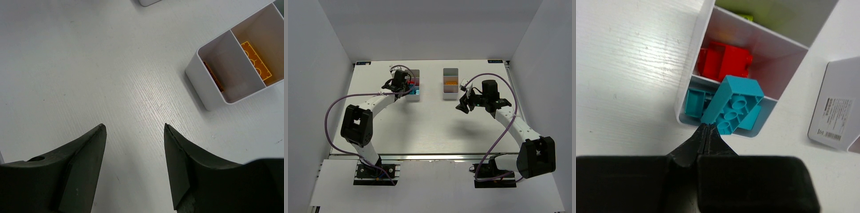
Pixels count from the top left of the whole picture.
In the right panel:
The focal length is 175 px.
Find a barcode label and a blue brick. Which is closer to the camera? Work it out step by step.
Barcode label: at (835, 106), depth ≈ 27.1 cm
Blue brick: at (693, 101), depth ≈ 20.3 cm
Compare the depths: 20.3 < 27.1
Closer to the camera: blue brick
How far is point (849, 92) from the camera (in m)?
0.256
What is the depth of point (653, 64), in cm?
22.5
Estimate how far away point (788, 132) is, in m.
0.297
